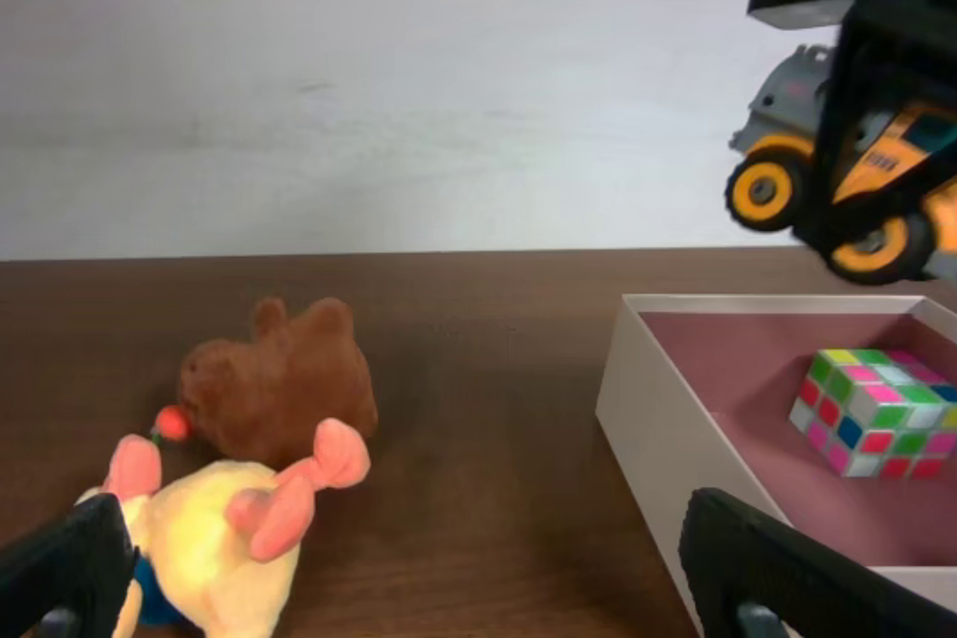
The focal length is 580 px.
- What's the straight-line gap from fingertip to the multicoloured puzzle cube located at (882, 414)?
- Around 0.344 m, I'd say.
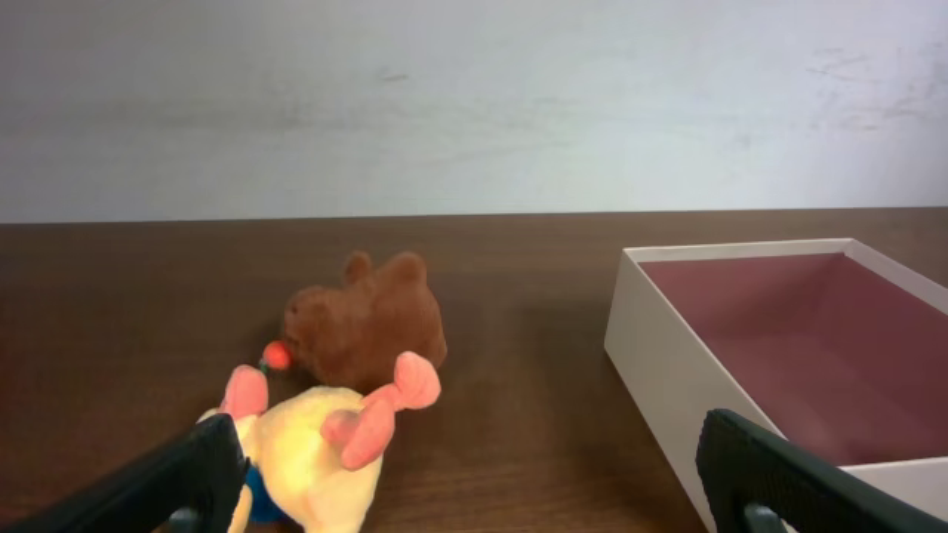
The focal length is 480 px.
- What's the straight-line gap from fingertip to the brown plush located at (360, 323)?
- Around 0.241 m, I'd say.
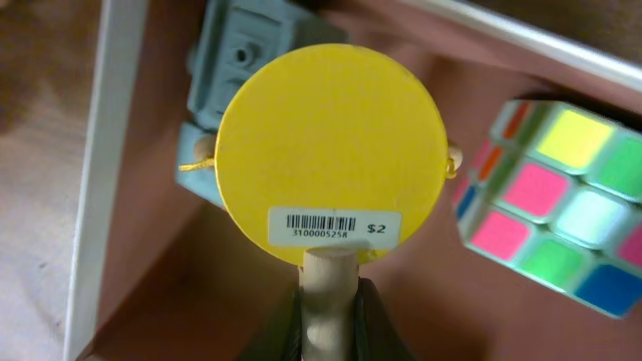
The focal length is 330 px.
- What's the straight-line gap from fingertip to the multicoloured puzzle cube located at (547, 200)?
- Around 0.081 m, I'd say.
